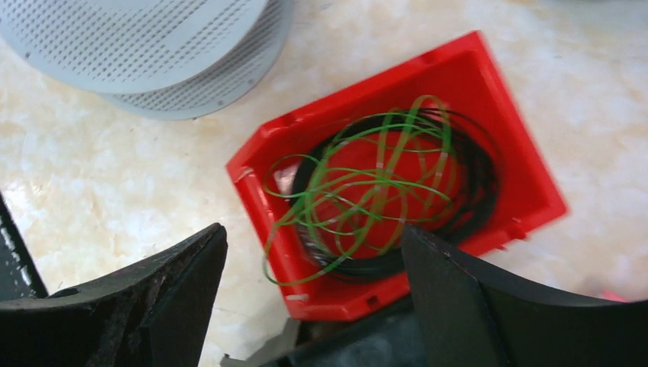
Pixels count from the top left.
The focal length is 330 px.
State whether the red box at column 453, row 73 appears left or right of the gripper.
I'd say right.
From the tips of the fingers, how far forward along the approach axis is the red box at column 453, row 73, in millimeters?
Around 108mm to go.
